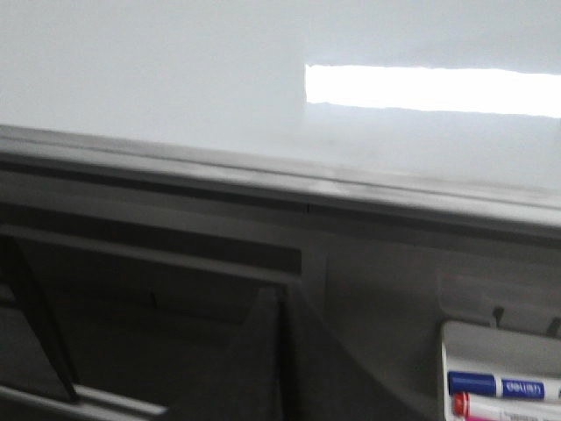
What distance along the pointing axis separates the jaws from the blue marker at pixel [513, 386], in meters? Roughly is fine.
approximately 0.14 m

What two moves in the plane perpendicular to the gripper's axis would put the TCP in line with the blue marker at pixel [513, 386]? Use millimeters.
167 mm to the right; 163 mm down

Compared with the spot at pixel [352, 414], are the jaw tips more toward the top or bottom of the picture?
top

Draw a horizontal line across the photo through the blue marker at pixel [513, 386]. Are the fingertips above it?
yes

